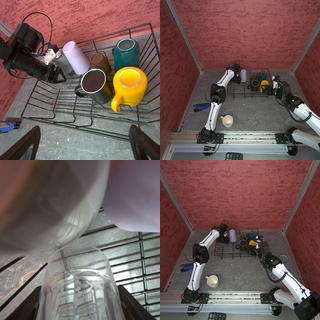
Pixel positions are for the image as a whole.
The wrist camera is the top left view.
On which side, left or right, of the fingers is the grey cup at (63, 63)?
left
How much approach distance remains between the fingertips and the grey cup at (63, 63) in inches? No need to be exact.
14
